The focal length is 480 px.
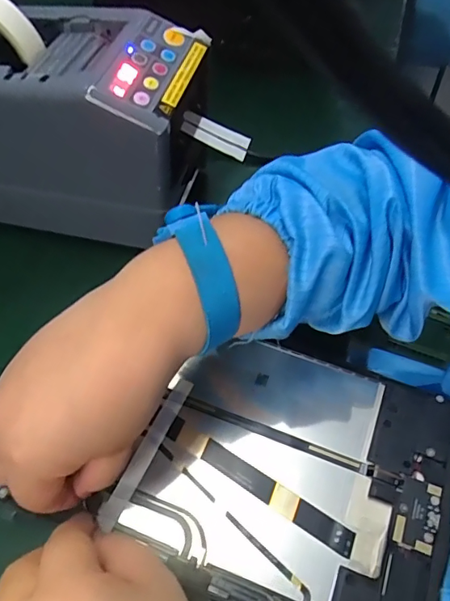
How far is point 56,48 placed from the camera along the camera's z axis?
0.341 meters

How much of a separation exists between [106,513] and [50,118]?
239mm

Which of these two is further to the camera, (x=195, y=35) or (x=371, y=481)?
(x=195, y=35)

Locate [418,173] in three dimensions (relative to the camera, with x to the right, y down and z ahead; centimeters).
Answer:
(10.0, -6.5, 23.9)

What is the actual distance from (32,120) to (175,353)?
0.645 feet

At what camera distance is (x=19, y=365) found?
22.0 cm

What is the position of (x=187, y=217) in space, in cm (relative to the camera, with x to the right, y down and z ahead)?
(-1.8, -4.1, 23.8)

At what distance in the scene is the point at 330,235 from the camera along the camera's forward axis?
227mm

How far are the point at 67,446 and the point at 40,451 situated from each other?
0.41 inches

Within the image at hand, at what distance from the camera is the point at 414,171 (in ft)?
0.788

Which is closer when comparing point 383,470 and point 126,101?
point 383,470

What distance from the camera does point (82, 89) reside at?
291mm

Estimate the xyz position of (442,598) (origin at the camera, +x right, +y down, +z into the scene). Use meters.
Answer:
(0.104, 0.143, 0.218)

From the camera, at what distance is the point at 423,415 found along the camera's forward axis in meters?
0.280

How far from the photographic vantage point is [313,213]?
0.233 metres

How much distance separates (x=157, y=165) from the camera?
0.318 metres

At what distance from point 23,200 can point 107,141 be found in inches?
3.95

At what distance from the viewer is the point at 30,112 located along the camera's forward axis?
0.310m

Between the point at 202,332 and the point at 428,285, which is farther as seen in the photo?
the point at 428,285

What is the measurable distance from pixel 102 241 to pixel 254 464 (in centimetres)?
21.7

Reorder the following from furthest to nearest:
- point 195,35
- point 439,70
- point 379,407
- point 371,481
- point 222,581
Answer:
point 439,70 → point 195,35 → point 379,407 → point 371,481 → point 222,581

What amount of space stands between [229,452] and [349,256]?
13.1cm

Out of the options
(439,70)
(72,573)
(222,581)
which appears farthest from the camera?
(439,70)
